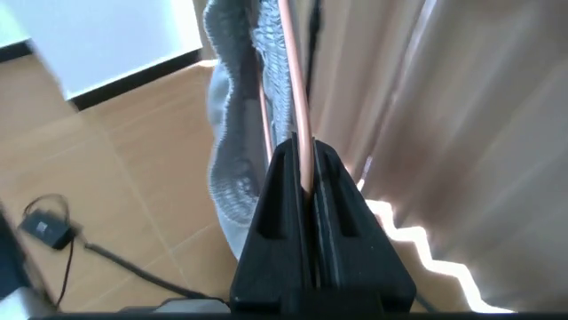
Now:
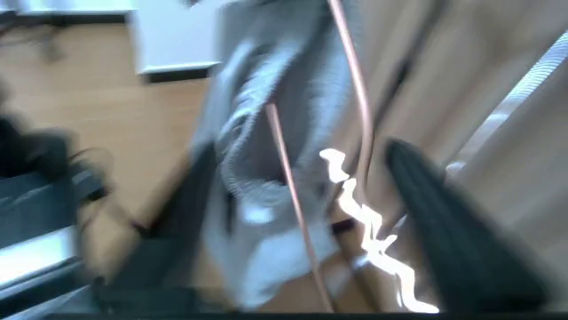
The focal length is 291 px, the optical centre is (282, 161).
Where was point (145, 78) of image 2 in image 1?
[75, 104]
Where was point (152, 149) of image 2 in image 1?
[108, 173]
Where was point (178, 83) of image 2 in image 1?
[114, 97]
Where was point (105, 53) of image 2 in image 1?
[23, 89]
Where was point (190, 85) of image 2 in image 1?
[127, 96]
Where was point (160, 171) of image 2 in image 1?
[124, 191]
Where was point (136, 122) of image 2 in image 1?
[82, 151]
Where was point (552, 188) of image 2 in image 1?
[480, 95]
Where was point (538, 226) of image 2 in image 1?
[478, 132]
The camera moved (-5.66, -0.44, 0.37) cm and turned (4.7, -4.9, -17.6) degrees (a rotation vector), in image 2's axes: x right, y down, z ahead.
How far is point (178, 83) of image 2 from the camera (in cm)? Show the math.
Same point in image 1: (114, 97)
Lens distortion: small
Corrected for the turn = (114, 97) rotated by (-4.7, 4.9, 17.6) degrees = (170, 82)
Parallax in x = 170 − 178 = -8 px, too small to triangulate
Depth ≈ 178.6 cm
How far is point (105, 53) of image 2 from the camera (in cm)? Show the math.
Same point in image 1: (23, 89)
Lens distortion: small
Corrected for the turn = (23, 89) rotated by (-4.7, 4.9, 17.6) degrees = (97, 53)
Parallax in x = 97 − 105 = -8 px, too small to triangulate
Depth ≈ 189.5 cm
